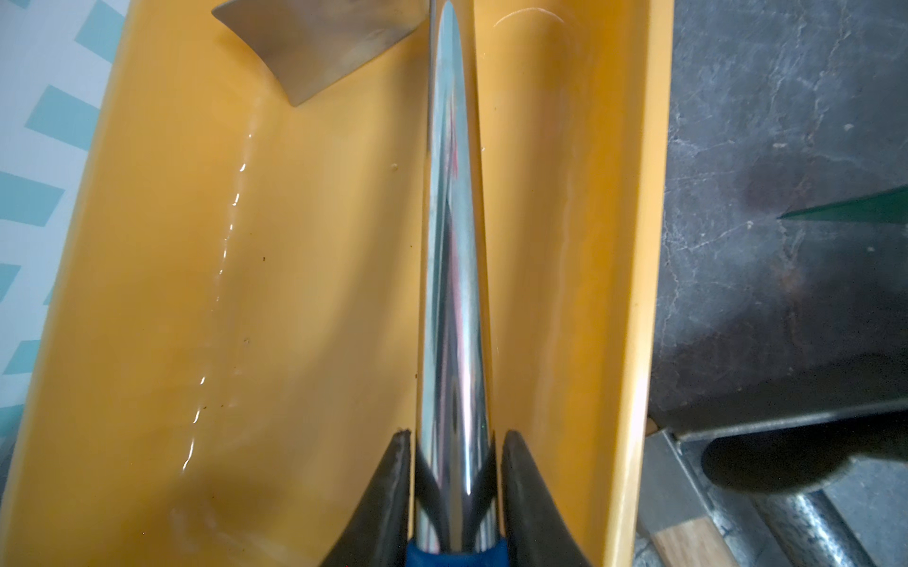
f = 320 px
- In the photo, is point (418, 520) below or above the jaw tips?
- below
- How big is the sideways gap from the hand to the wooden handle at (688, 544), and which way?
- right 88 millimeters
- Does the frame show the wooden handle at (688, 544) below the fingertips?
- yes
